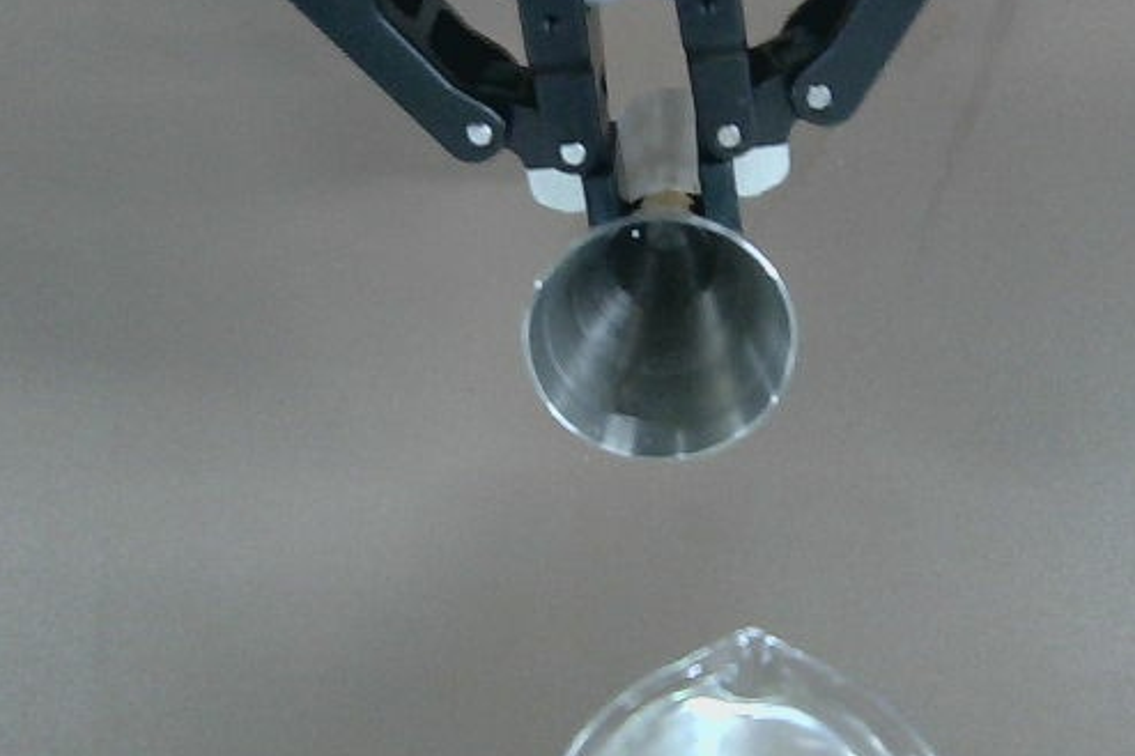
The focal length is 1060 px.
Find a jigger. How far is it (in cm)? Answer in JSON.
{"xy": [658, 343], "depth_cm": 22.2}
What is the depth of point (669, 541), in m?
0.373
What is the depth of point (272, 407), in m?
0.377
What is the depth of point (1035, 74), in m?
0.373
